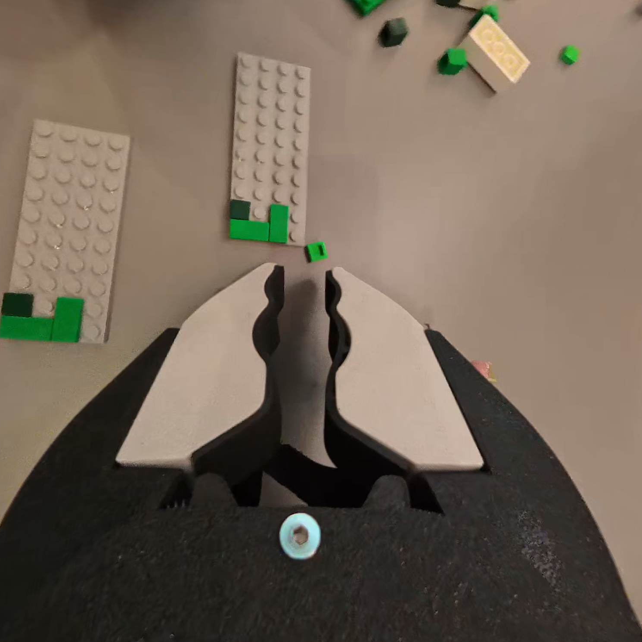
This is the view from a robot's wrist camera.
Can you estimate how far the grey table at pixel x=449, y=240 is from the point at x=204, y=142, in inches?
4.9 in
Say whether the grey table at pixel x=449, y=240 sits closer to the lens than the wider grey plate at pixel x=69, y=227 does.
no
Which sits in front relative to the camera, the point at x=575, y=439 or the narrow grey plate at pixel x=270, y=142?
the narrow grey plate at pixel x=270, y=142
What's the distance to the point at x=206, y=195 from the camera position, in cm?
13.9 cm
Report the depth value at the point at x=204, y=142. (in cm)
13.8 cm
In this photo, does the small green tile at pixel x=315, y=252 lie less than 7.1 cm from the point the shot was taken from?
no
